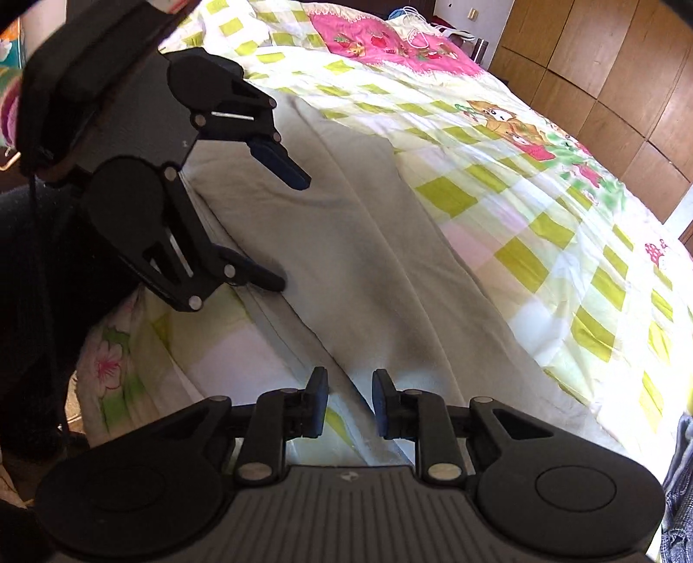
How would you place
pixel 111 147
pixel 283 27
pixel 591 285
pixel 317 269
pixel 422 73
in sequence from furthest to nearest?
pixel 422 73
pixel 283 27
pixel 591 285
pixel 317 269
pixel 111 147

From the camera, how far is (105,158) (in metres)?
0.103

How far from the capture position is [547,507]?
0.041m

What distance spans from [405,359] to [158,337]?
0.542 feet

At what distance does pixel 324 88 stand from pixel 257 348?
51.7 cm

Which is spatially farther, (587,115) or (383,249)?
(587,115)

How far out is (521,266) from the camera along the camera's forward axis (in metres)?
0.288

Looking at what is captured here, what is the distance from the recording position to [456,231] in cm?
29.4

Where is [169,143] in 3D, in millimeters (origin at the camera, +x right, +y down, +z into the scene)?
(-90, -79, 131)

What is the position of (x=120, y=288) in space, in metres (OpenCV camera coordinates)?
(-0.180, -0.009, 0.209)

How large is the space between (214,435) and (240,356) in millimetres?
117

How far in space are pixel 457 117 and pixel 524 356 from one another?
0.540 metres

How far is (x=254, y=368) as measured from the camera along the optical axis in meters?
0.177

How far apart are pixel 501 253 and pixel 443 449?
0.274 m

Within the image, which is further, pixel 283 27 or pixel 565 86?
pixel 565 86

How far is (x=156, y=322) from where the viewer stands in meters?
0.200

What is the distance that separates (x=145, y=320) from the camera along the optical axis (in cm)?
20.3

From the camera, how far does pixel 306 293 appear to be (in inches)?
8.32

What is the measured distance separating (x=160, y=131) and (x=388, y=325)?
0.567 feet

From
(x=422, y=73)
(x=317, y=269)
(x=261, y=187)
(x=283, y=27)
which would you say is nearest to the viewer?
(x=317, y=269)

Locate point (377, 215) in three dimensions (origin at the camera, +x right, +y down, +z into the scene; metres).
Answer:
(0.025, -0.073, 0.272)

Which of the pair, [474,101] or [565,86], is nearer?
[474,101]

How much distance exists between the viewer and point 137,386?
181 mm
